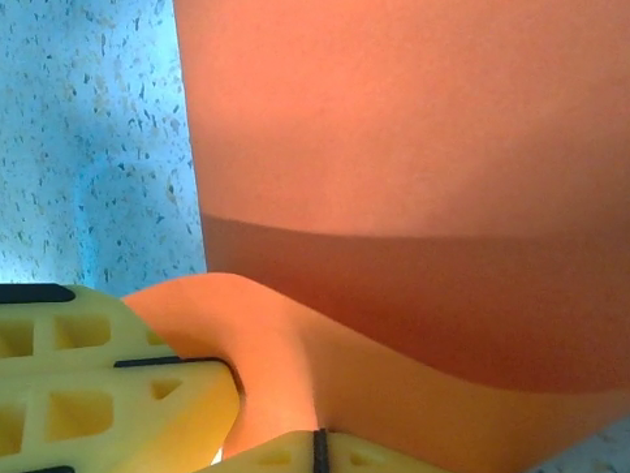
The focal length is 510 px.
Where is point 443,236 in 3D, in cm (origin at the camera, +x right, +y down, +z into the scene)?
(1.8, 0.0, 7.0)

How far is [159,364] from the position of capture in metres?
0.10

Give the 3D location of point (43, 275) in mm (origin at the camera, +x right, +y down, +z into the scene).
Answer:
(-100, 14, 186)

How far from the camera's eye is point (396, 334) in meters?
0.08

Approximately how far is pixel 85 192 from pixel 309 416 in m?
0.10

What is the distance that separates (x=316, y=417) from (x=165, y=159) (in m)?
0.07

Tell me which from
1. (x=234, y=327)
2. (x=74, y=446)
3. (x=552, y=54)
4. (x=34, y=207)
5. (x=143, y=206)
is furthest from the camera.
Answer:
(x=34, y=207)

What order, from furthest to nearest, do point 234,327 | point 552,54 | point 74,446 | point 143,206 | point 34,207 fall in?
1. point 34,207
2. point 143,206
3. point 234,327
4. point 74,446
5. point 552,54

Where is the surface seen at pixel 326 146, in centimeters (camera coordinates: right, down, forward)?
(0.2, -1.4, 8.2)

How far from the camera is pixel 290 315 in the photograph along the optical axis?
0.301ft

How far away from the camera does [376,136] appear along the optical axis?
0.07 metres

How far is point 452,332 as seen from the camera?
0.07 meters

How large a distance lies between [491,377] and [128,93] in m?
0.10

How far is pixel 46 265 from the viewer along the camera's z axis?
0.18 metres

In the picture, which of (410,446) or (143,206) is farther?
(143,206)

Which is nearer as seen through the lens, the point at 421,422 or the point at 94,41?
the point at 421,422

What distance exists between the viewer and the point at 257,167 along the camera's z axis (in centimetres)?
9.4

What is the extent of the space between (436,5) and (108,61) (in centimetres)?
9.1

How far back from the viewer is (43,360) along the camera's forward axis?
0.09m

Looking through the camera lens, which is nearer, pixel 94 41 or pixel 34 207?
pixel 94 41

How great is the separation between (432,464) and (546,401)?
0.068ft

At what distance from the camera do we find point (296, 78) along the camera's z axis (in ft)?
0.28

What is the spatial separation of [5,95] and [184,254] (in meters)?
0.12
